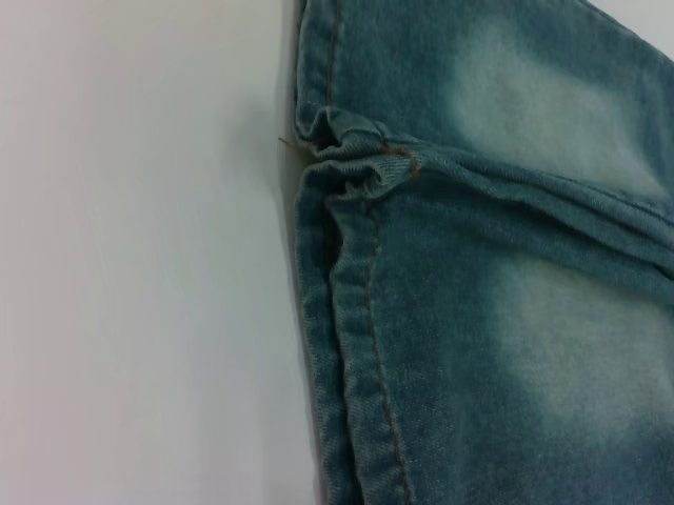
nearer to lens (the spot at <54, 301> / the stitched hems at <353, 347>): spot at <54, 301>
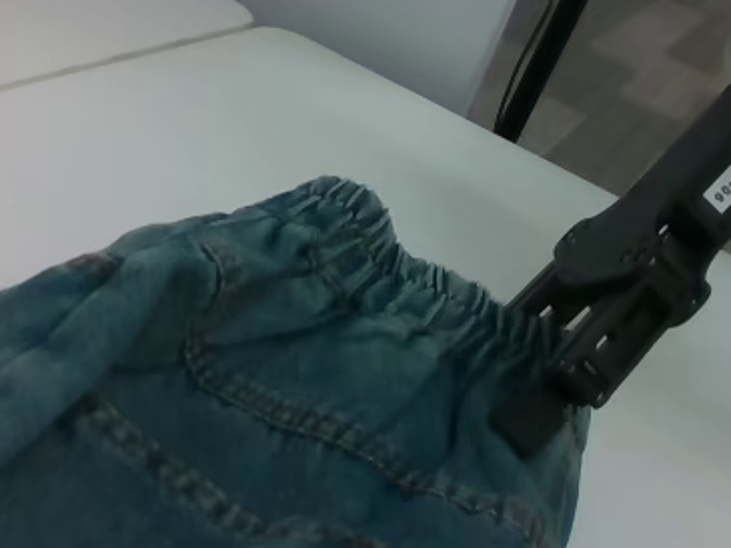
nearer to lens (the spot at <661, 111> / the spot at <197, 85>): spot at <197, 85>
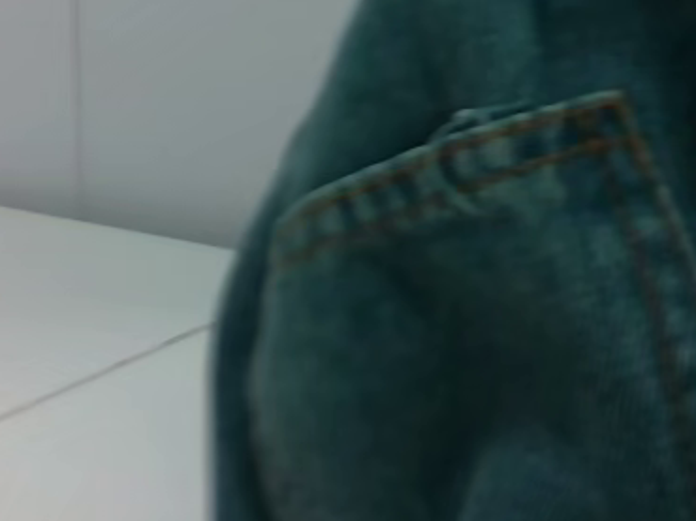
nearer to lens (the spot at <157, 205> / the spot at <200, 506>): spot at <200, 506>
